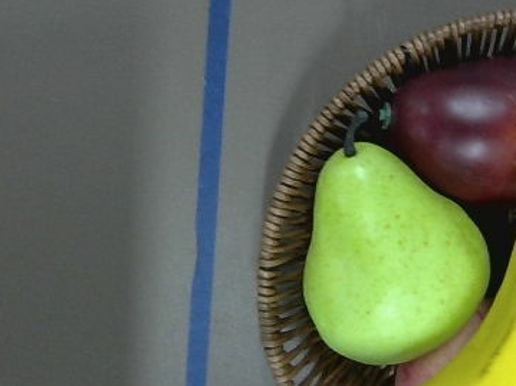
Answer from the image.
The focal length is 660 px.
The width of the pear near column 397, row 256 is 7.0 centimeters.
